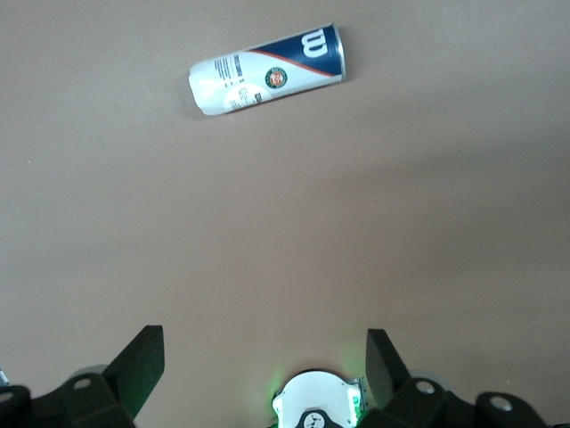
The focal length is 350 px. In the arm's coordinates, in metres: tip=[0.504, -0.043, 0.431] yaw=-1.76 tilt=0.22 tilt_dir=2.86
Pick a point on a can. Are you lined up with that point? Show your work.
Can: pixel (304, 61)
Spot straight below the gripper: (286, 176)
Offset right in the picture: about 0.029 m
Offset up in the picture: about 0.167 m
Picture right, in the arm's axes = (cos(yaw), sin(yaw)) = (cos(-1.76), sin(-1.76)) = (-0.188, -0.982)
Picture up, in the arm's axes = (-sin(yaw), cos(yaw)) = (0.982, -0.188)
Move = offset right * picture right + offset up * picture up = 0.029 * (-0.188, -0.982) + 0.167 * (0.982, -0.188) = (0.159, -0.060) m
New position = tip + move = (0.504, -0.043) + (0.159, -0.060) = (0.663, -0.103) m
Distance to move = sqrt(0.159^2 + (-0.060)^2) = 0.170 m
Lined up (within 0.02 m)? 0.170 >= 0.02, so no
